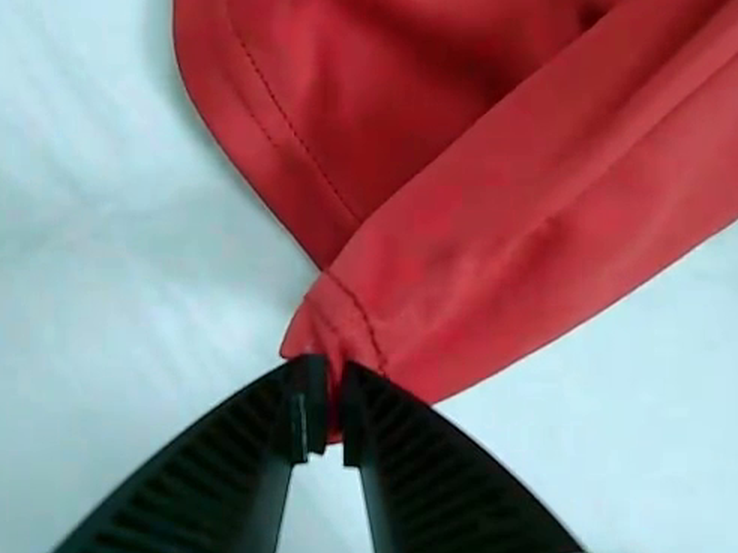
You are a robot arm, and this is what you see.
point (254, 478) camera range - 10 centimetres
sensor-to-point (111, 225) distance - 19 centimetres
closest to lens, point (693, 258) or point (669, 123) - point (669, 123)
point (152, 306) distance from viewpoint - 20 centimetres
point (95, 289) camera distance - 20 centimetres
